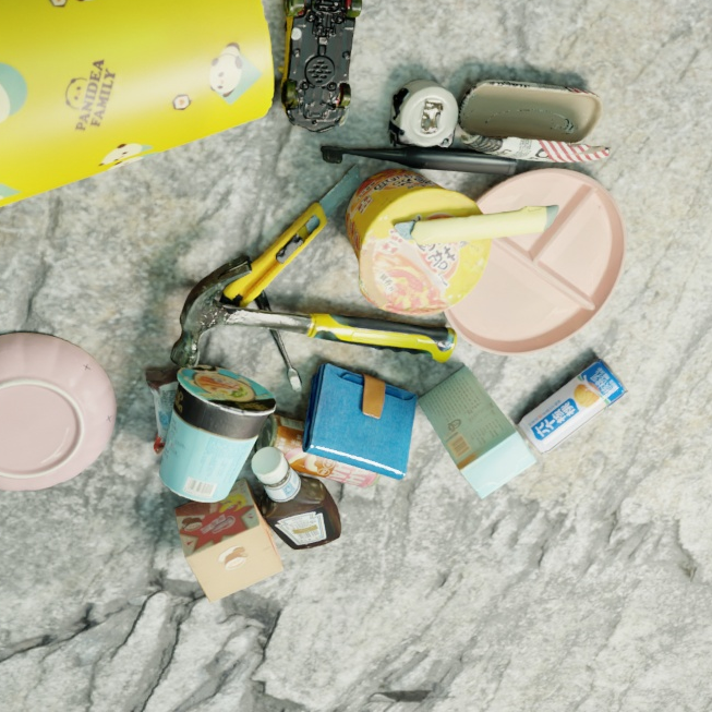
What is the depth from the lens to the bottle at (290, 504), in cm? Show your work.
Opposite edges: (260, 448), (322, 545)
True span across the line of sight ≈ 13.2 cm
Span in pixels = √((322 − 260)² + (545 − 448)²) = 115 px
Focal length ≈ 1000 px
Distance from the camera = focal length × true span ÷ span in pixels = 1000 × 13.2 ÷ 115 = 114.8 cm
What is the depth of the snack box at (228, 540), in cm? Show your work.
Opposite edges: (188, 502), (228, 595)
True span across the line of sight ≈ 11.8 cm
Span in pixels = √((228 − 188)² + (595 − 502)²) = 101 px
Distance from the camera = focal length × true span ÷ span in pixels = 1000 × 11.8 ÷ 101 = 116.8 cm
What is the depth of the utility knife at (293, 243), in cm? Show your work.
Opposite edges: (229, 302), (363, 173)
True span across the line of sight ≈ 19.4 cm
Span in pixels = √((363 − 229)² + (302 − 173)²) = 186 px
Distance from the camera = focal length × true span ÷ span in pixels = 1000 × 19.4 ÷ 186 = 104.3 cm
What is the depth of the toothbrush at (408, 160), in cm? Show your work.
Opposite edges: (320, 150), (520, 165)
True span across the line of sight ≈ 20.8 cm
Span in pixels = √((520 − 320)² + (165 − 150)²) = 201 px
Distance from the camera = focal length × true span ÷ span in pixels = 1000 × 20.8 ÷ 201 = 103.5 cm
